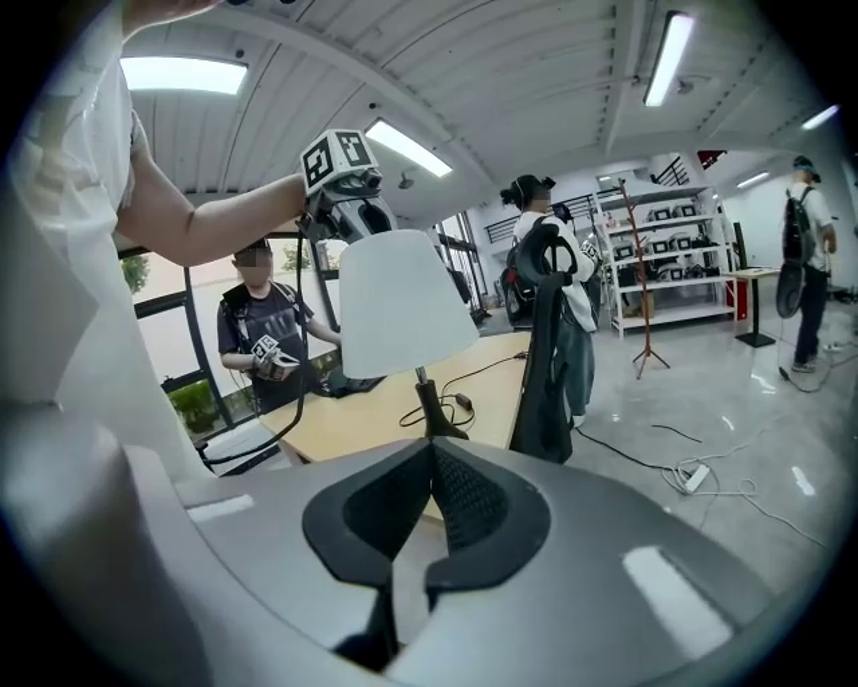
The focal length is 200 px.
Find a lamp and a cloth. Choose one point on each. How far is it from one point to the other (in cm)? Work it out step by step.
Lamp: at (404, 315), depth ~ 22.1 cm
Cloth: at (577, 297), depth ~ 84.2 cm
Gap across the image ~ 74.7 cm
Depth gap = 84.2 - 22.1 = 62.1 cm
Total distance = sqrt(gap across the image**2 + depth gap**2) = sqrt(74.7**2 + 62.1**2) = 97.1 cm
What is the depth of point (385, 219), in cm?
27.2
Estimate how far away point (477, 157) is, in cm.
224.4
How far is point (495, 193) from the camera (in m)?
3.321
